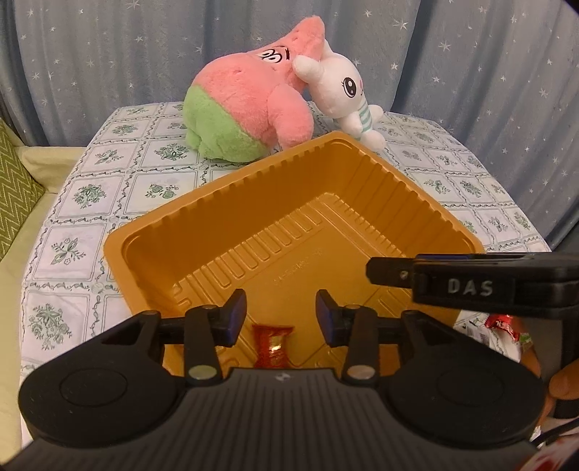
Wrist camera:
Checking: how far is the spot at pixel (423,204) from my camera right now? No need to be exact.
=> The range from the camera to the spot at pixel (423,204) is 0.25 metres.
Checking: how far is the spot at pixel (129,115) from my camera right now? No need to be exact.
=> The range from the camera to the spot at pixel (129,115) is 0.43 metres.
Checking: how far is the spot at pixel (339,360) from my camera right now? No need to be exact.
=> The range from the camera to the spot at pixel (339,360) is 0.20 metres.
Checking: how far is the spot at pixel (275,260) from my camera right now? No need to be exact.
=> The range from the camera to the spot at pixel (275,260) is 0.25 metres.
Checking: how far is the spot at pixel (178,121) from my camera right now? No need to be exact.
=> The range from the camera to the spot at pixel (178,121) is 0.42 metres.
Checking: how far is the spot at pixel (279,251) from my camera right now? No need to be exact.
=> The range from the camera to the spot at pixel (279,251) is 0.26 metres.
